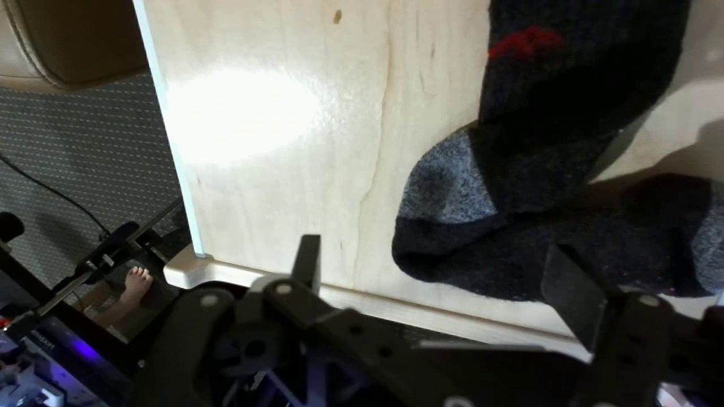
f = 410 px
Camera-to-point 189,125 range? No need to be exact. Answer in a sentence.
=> Point 189,125 has a depth from the camera of 28 cm.
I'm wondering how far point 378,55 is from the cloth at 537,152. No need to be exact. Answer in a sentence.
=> The actual distance between the cloth at 537,152 and point 378,55 is close to 9 cm.
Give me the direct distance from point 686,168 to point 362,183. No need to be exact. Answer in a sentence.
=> The segment joining point 686,168 and point 362,183 has a length of 17 cm.
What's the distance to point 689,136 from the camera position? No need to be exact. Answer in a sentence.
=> Measured from the camera, point 689,136 is 19 cm away.
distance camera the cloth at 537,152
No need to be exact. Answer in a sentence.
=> The cloth at 537,152 is at a depth of 19 cm.
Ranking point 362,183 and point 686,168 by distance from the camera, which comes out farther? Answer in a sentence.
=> Between point 362,183 and point 686,168, the greater distance from the camera belongs to point 362,183.
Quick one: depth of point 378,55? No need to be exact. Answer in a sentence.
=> The camera is separated from point 378,55 by 21 cm.
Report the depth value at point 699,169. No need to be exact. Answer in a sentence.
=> Point 699,169 is at a depth of 20 cm.
